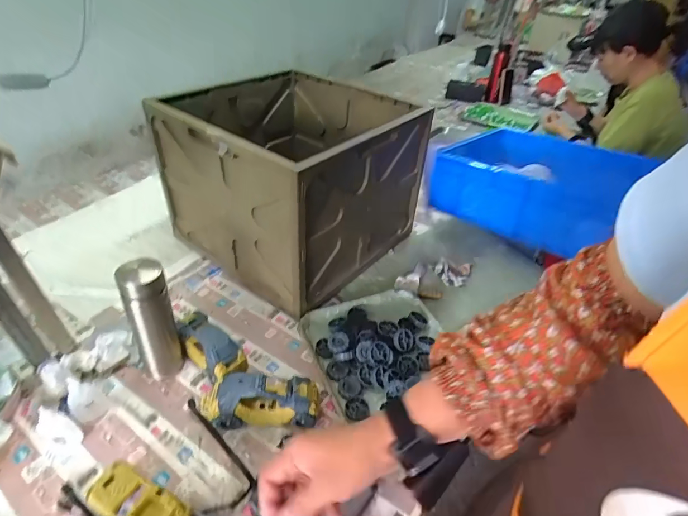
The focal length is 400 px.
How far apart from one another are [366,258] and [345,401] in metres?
0.34

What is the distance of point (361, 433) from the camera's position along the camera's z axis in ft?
1.20

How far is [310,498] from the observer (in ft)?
1.14

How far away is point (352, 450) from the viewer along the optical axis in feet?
1.17

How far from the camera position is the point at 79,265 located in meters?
0.87

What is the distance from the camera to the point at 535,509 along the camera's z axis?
0.32m

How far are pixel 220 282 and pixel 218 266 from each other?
0.148 feet

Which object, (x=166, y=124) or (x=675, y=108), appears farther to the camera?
(x=675, y=108)

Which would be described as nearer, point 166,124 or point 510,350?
point 510,350

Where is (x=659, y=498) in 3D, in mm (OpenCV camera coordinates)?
(155, 118, 196)

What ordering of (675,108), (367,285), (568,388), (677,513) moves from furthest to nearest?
(675,108)
(367,285)
(568,388)
(677,513)

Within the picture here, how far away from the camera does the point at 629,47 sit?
120.6 cm

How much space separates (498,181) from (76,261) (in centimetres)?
94.4

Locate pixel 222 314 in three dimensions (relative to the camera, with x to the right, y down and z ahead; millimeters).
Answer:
(-246, 115, 808)

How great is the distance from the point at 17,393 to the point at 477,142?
103.9 centimetres

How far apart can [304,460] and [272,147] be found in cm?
85.9

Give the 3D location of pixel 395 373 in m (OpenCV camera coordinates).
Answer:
(0.087, 0.197, 0.680)

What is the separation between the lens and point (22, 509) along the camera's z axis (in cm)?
52.2

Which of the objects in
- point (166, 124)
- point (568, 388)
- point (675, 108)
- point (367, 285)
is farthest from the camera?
point (675, 108)

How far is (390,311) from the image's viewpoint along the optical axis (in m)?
0.82

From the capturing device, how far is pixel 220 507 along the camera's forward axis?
1.711 ft

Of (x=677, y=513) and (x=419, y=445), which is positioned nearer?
(x=677, y=513)

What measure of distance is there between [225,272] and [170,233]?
22.0 centimetres
